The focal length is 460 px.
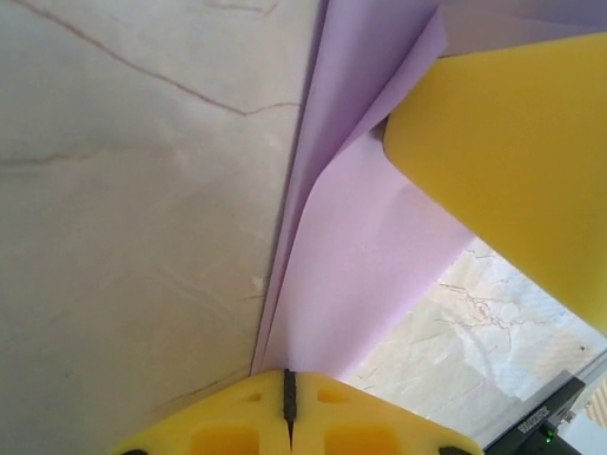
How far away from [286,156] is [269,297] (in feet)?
0.086

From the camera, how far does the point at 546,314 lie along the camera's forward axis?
0.220 meters

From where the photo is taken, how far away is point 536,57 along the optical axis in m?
0.054

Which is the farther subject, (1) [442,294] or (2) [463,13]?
(1) [442,294]

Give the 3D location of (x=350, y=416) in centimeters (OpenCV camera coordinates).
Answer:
(0.7, 2.9, 7.2)

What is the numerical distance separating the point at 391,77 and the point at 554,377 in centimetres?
34.5

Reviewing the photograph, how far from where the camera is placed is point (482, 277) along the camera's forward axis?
0.141 metres

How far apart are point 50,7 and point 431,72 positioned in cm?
4.7

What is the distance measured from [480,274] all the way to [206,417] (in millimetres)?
96

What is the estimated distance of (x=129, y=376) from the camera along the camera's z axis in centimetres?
6.8

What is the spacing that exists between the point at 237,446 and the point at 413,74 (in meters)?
0.062

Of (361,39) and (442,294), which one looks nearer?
(361,39)

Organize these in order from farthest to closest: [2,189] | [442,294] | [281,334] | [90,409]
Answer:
[442,294], [281,334], [90,409], [2,189]

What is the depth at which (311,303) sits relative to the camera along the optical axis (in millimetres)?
86

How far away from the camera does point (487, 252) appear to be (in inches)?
5.26

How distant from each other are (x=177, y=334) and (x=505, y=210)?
4.9cm

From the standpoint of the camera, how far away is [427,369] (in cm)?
15.1

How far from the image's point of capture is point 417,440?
0.215ft

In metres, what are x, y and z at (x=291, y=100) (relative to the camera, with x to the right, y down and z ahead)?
(-0.002, -0.017, 0.061)

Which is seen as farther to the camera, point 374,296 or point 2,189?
point 374,296

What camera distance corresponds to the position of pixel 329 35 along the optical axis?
2.34 inches

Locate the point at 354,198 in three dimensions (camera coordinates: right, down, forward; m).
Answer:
(0.008, -0.005, 0.078)

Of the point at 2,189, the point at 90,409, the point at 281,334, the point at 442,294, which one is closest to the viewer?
the point at 2,189
